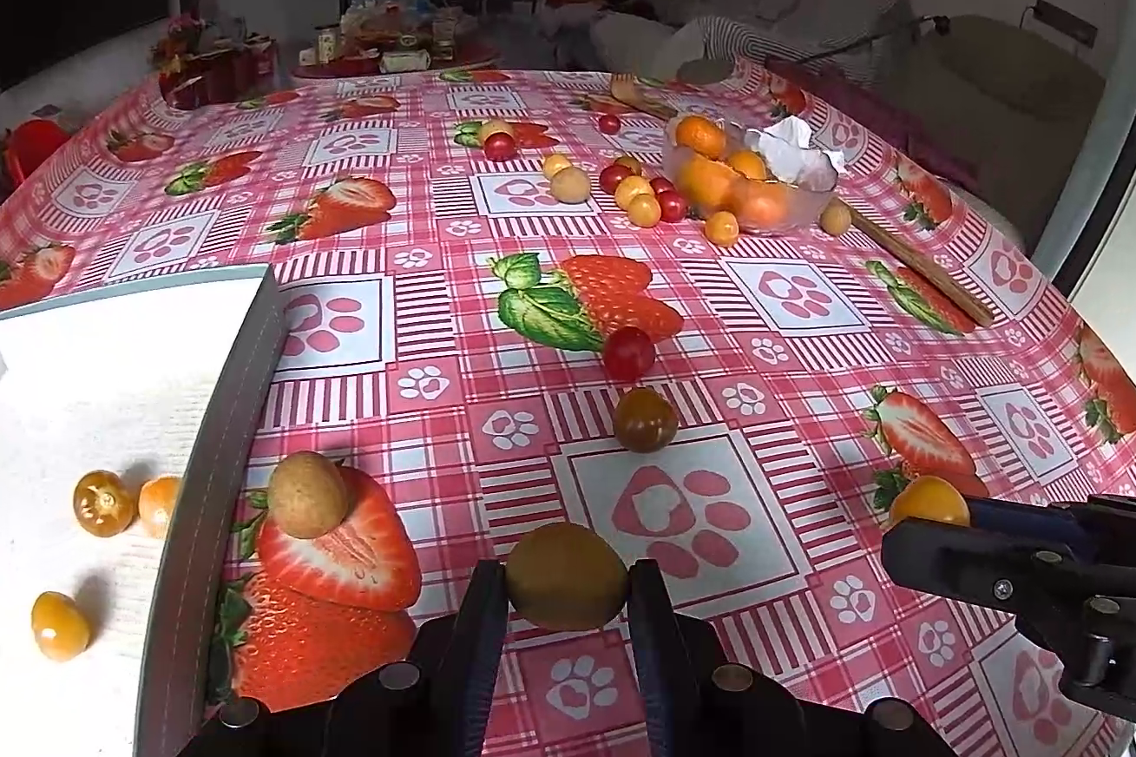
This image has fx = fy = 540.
<question>Is the dark brownish tomato @ (644, 419) more than 4 cm wide, edge to edge? Answer yes or no.</question>
<answer>No</answer>
<question>How far away does the red cherry tomato @ (630, 353) sit from the point where this was shot?</question>
<answer>Around 20.5 cm</answer>
<question>Which object lies further away from the lens, the dark brownish tomato @ (644, 419) or the white tray?</question>
<answer>The dark brownish tomato</answer>
